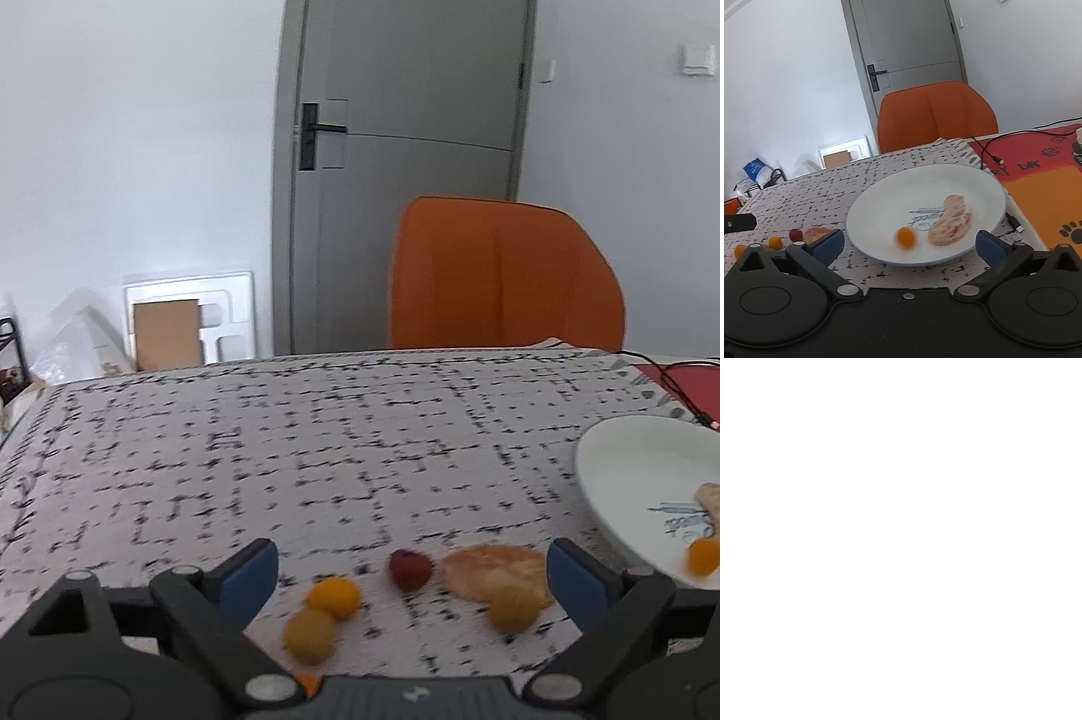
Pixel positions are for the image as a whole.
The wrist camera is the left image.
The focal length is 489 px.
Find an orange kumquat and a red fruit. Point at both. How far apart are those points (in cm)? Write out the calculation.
Orange kumquat: pixel (333, 597), depth ≈ 23.5 cm
Red fruit: pixel (410, 569), depth ≈ 25.7 cm
Offset across the image ≈ 4.0 cm
Depth offset = 25.7 − 23.5 = 2.2 cm
Straight-line distance = √(offset across the image² + depth offset²) = √(4.0² + 2.2²) = 4.6 cm
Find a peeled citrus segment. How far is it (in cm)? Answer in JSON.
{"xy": [495, 569], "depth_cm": 26.4}
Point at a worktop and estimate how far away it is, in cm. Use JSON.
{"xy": [289, 438], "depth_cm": 37.7}
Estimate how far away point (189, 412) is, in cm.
40.0
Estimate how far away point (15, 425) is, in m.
0.360
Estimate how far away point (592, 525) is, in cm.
32.3
